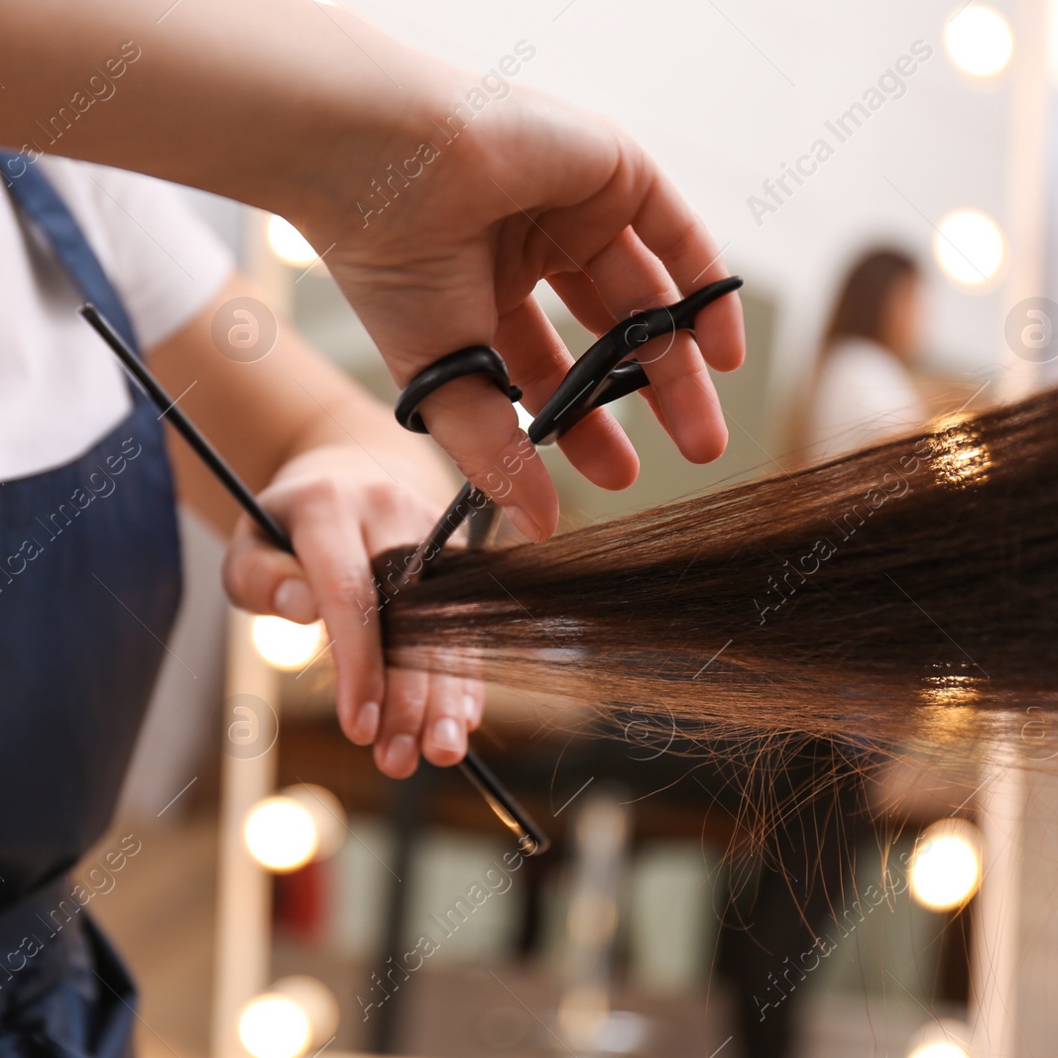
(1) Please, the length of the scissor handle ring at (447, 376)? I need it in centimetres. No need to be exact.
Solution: 3 cm.
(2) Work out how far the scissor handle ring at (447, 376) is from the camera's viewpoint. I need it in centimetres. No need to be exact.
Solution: 32 cm.
